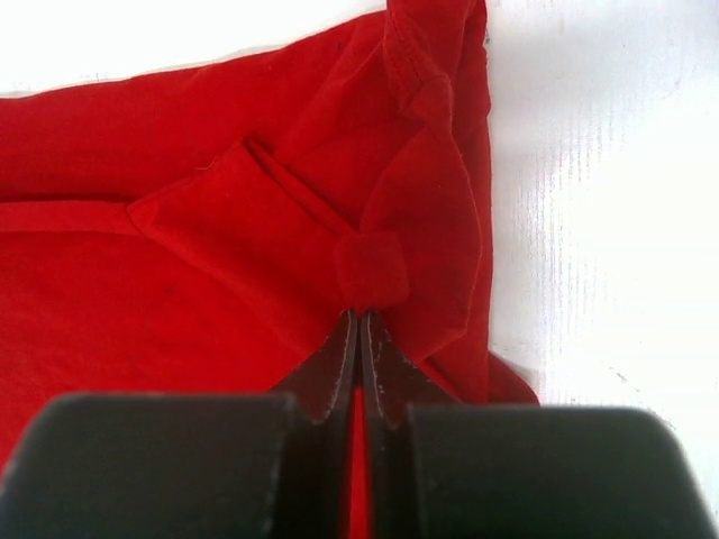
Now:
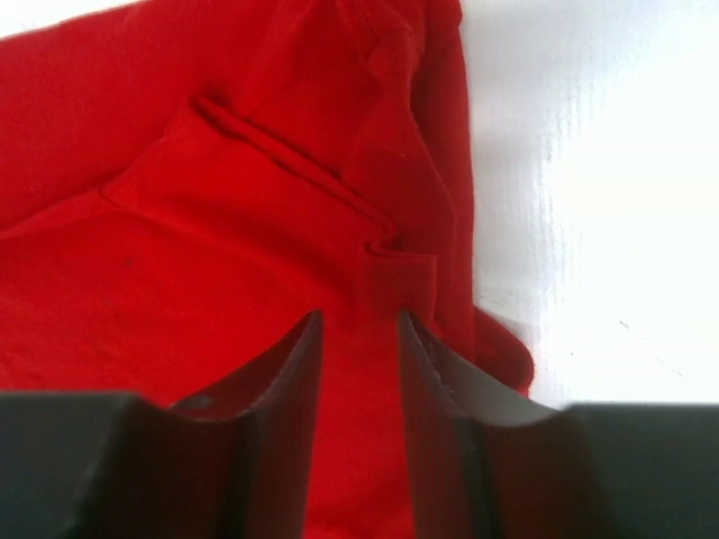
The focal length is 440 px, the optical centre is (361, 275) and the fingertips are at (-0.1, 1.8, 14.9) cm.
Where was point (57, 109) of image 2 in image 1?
[112, 146]
